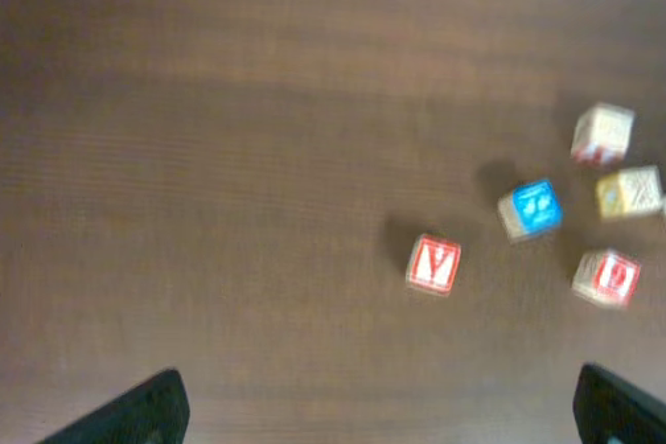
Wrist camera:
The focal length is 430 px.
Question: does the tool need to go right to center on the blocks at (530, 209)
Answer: Yes

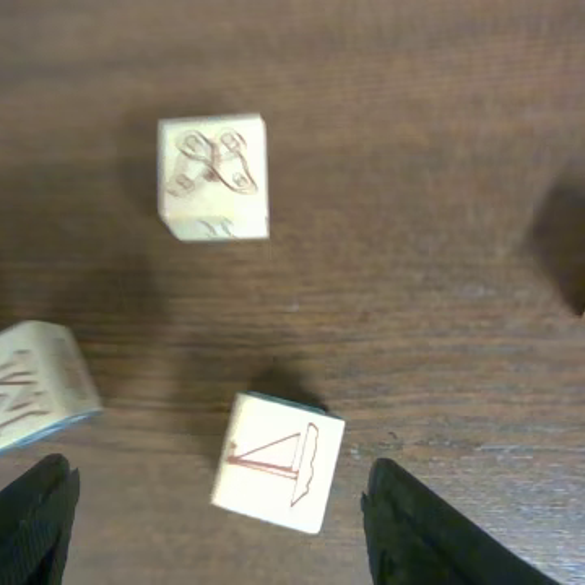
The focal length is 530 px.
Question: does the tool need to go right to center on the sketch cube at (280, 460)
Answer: Yes

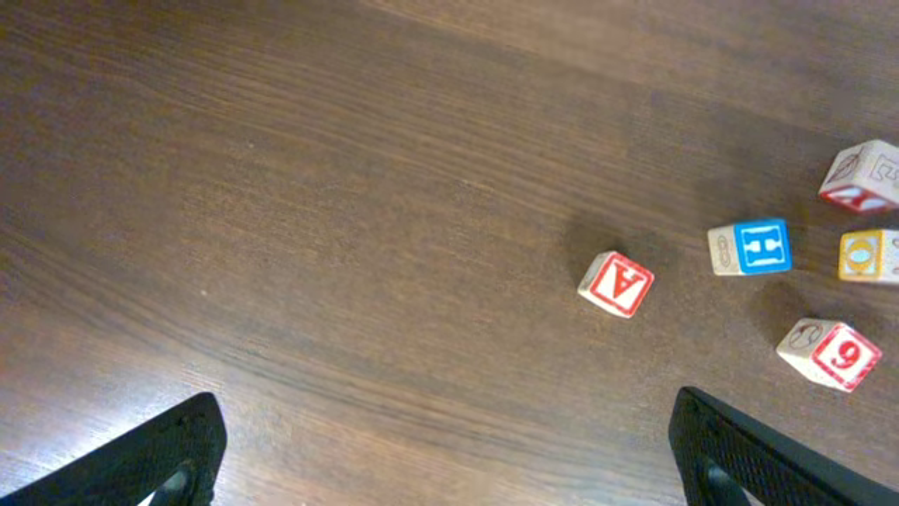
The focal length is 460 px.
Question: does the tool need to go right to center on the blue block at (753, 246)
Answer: Yes

